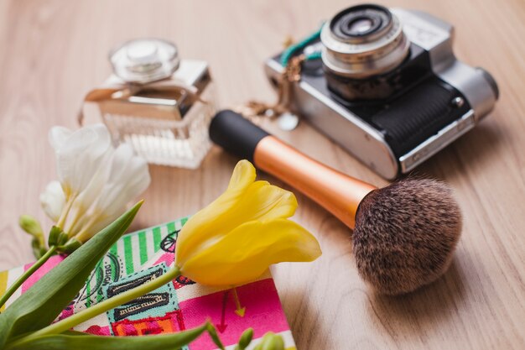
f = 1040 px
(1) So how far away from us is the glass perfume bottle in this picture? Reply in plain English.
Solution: The glass perfume bottle is at a depth of 64.4 centimetres.
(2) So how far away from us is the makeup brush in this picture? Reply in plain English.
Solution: The makeup brush is at a depth of 54.7 centimetres.
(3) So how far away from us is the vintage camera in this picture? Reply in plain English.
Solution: The vintage camera is at a depth of 62.4 centimetres.
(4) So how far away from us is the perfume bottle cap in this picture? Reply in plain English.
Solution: The perfume bottle cap is at a depth of 64.3 centimetres.
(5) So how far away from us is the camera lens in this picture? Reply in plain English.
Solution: The camera lens is at a depth of 61.2 centimetres.
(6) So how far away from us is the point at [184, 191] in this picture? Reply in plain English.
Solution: The point at [184, 191] is at a depth of 65.1 centimetres.
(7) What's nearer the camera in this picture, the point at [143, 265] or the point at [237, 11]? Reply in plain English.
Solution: For the point at [143, 265] versus the point at [237, 11], closer to the camera is the point at [143, 265].
